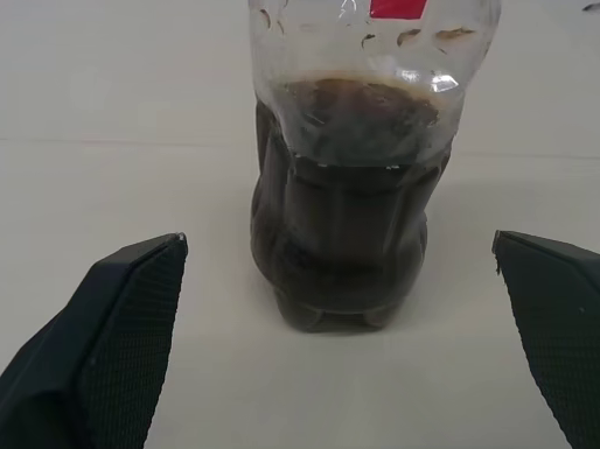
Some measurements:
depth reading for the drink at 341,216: 5.0 inches
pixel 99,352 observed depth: 2.5 inches
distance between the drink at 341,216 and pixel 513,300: 1.9 inches
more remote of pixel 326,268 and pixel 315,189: pixel 326,268
